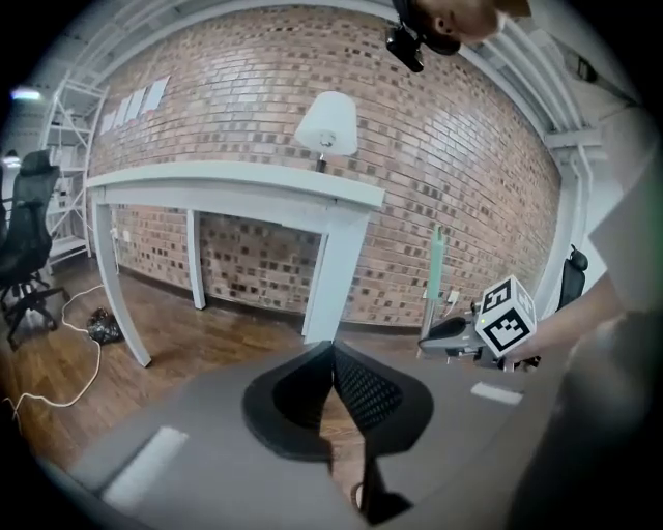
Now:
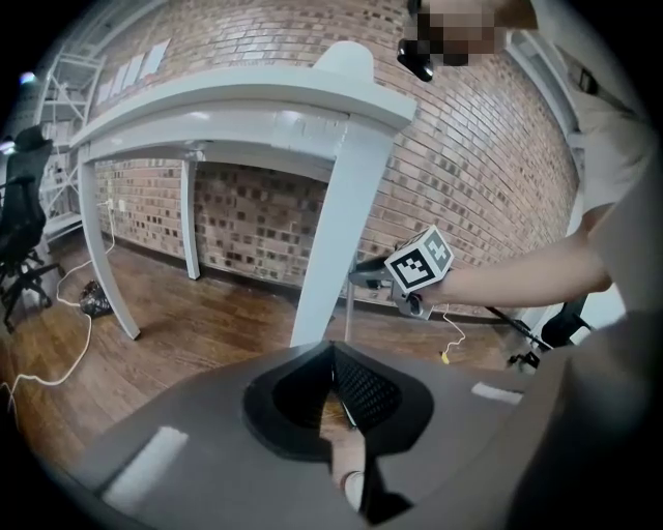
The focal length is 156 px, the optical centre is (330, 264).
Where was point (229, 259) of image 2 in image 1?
[234, 290]
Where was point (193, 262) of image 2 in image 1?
[199, 292]
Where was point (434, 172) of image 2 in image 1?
[418, 199]
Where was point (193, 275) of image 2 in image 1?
[199, 305]
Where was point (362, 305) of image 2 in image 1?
[361, 327]
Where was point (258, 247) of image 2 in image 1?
[261, 279]
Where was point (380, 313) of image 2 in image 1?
[379, 333]
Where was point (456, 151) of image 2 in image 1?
[437, 176]
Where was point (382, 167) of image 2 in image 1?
[361, 237]
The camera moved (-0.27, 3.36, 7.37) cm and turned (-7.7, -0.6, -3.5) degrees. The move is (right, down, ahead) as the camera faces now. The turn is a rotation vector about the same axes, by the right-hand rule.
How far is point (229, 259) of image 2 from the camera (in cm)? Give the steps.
In image 1: (234, 290)
Lens distortion: too large to triangulate
Depth ~ 82.7 cm
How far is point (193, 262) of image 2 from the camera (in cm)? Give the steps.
In image 1: (199, 292)
Lens distortion: too large to triangulate
Depth ~ 75.7 cm
